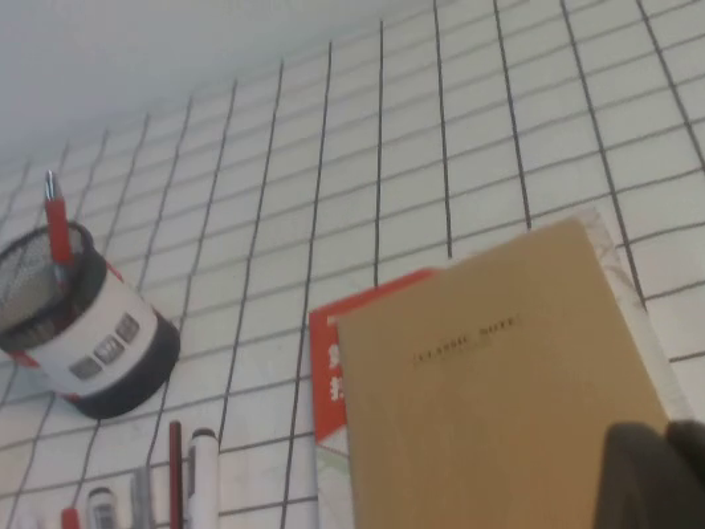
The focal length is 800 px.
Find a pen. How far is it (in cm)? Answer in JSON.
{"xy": [203, 504], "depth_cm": 42.3}
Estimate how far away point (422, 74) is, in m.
0.60
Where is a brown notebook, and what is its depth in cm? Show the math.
Pixel: (488, 377)
Endpoints: (350, 449), (664, 421)
Size in pixels = √((664 - 350)² + (449 - 421)²) = 315 px
Physical size ≈ 14.2 cm
Distance = focal length × physical size / size in pixels = 800 × 14.2 / 315 = 36.1 cm
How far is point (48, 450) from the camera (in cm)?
51.8
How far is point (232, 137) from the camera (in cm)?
66.6
